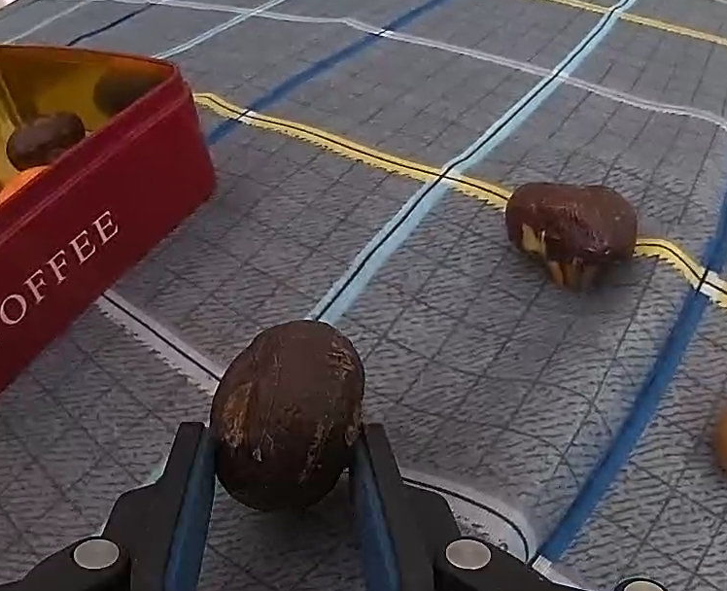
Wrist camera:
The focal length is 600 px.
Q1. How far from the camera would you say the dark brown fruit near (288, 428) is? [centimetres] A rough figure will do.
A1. The camera is 11 centimetres from the dark brown fruit near (288, 428).

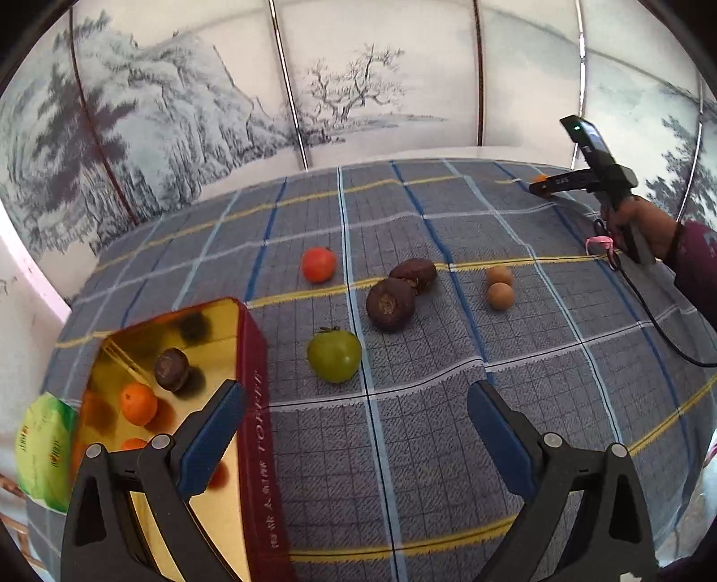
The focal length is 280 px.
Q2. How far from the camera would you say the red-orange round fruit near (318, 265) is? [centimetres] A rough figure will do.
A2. The camera is 25 centimetres from the red-orange round fruit near (318, 265).

